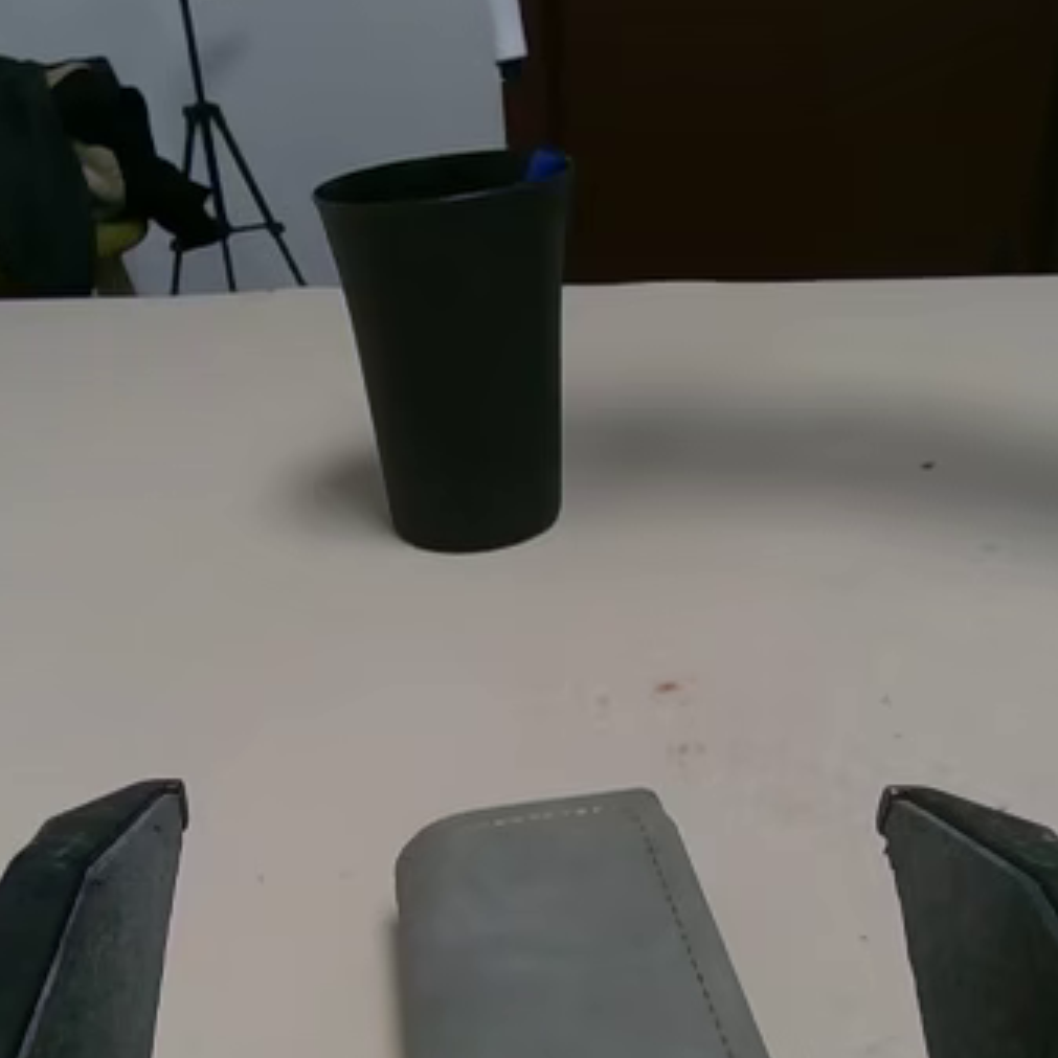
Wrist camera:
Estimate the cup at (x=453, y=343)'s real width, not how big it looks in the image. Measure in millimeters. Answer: about 64 millimeters
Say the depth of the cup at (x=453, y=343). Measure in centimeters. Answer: about 37.2 centimeters
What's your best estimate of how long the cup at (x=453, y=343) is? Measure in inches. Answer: about 5.3 inches
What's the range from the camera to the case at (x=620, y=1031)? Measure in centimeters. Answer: about 19.7 centimeters
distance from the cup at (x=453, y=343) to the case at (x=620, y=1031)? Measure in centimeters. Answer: about 23.8 centimeters
